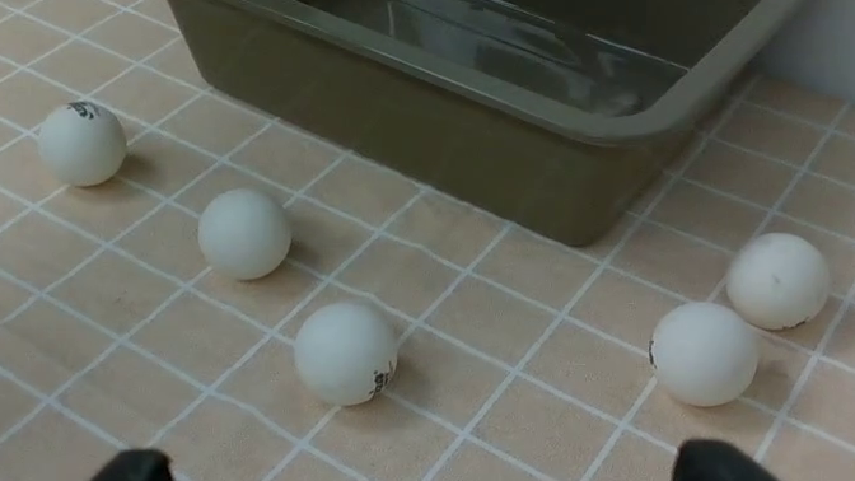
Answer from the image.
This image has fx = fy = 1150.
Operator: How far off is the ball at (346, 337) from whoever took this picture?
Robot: About 17.0 in.
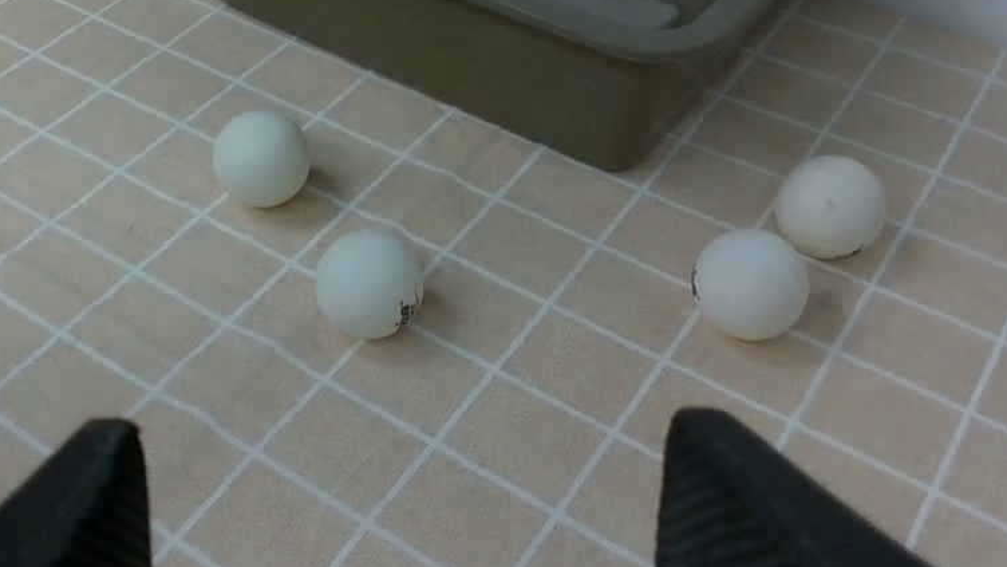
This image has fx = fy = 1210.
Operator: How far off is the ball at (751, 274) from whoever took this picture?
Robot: About 16.7 in.
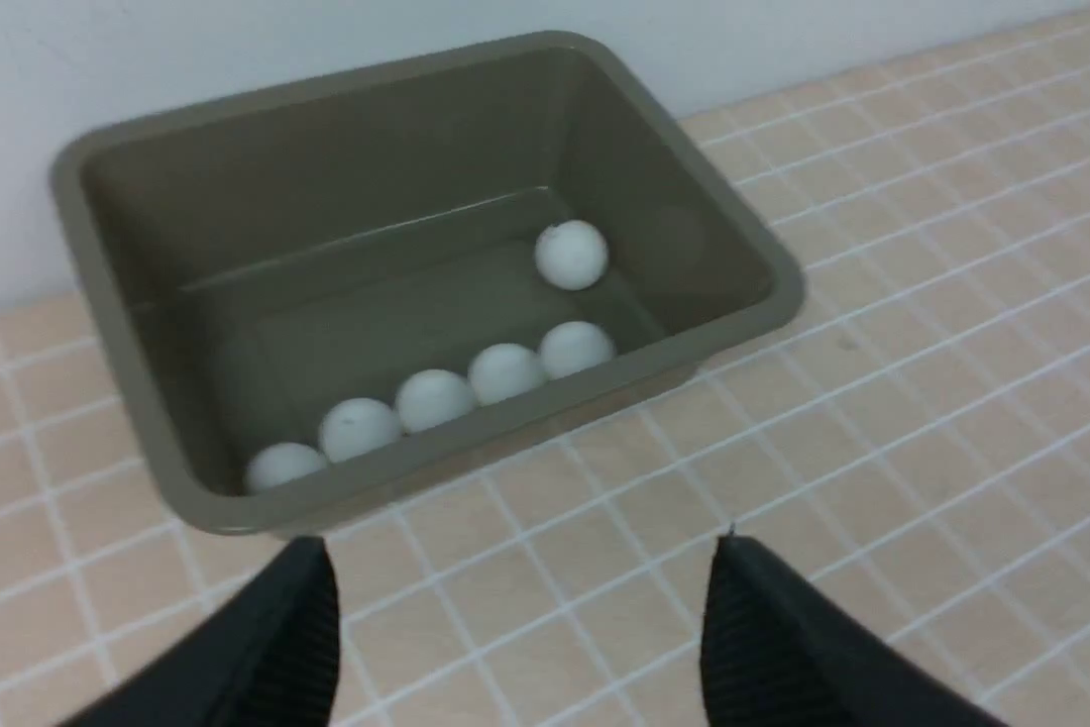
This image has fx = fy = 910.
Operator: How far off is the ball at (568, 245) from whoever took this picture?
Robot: About 20.2 in.
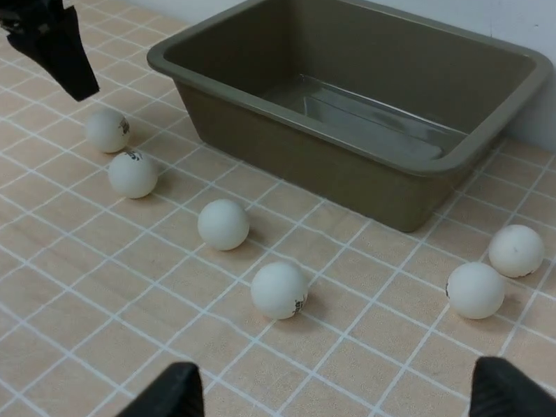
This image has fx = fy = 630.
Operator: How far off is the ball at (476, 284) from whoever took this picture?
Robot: About 16.9 in.
